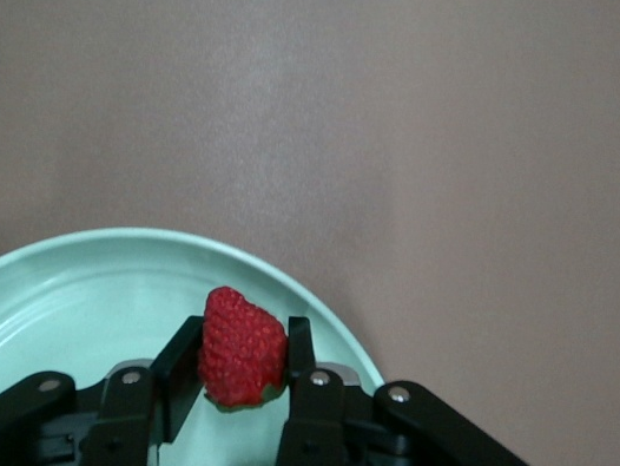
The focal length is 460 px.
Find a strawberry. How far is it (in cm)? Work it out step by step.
Location: (241, 348)
Endpoints: (246, 300), (246, 407)
Apparent size = 407 - 300 = 107 px
Real size: about 3.2 cm
Distance from the camera = focal length * real size / apparent size = 460 * 3.2 / 107 = 13.8 cm
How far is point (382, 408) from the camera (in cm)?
10.7
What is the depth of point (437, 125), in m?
0.205
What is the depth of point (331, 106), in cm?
20.3
